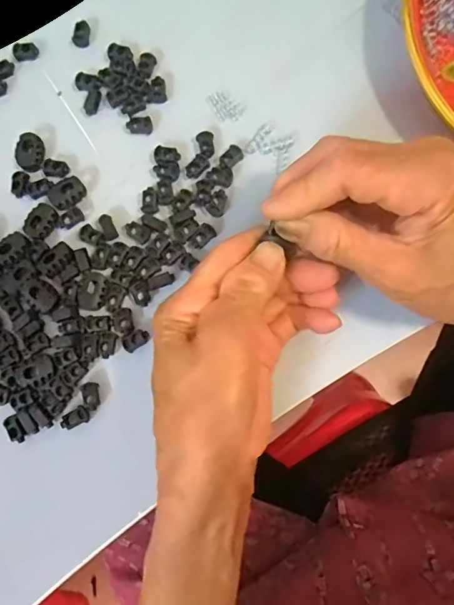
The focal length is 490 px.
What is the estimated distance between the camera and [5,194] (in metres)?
0.296

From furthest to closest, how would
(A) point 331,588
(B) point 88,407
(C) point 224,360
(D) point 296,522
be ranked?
(D) point 296,522 > (A) point 331,588 > (B) point 88,407 > (C) point 224,360

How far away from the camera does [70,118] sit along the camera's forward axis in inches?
11.97

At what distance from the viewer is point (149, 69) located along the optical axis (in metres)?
0.301

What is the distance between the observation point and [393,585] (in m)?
0.289

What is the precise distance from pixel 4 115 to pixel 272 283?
0.683ft

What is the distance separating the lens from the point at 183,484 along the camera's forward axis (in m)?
0.207

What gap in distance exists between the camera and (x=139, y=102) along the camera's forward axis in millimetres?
299

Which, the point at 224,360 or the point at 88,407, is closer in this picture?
the point at 224,360

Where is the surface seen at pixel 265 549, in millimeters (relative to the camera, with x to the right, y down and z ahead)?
(29, 185, 363)

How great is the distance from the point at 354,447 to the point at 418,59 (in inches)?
12.86

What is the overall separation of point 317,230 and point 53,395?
0.169m

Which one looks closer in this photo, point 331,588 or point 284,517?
point 331,588

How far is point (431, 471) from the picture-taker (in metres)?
0.387

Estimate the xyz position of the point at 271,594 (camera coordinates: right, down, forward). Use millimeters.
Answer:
(29, 194, 323)

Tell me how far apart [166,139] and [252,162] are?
0.055 metres

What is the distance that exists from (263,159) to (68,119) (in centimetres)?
12.5

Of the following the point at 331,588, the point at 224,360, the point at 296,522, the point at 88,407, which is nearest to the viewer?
the point at 224,360

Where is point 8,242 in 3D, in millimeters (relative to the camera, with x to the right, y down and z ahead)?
(-128, -35, 283)

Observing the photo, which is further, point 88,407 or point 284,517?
point 284,517

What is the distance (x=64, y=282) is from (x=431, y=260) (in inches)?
7.67

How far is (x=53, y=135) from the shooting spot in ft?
0.993

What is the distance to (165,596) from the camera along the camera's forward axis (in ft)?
0.714
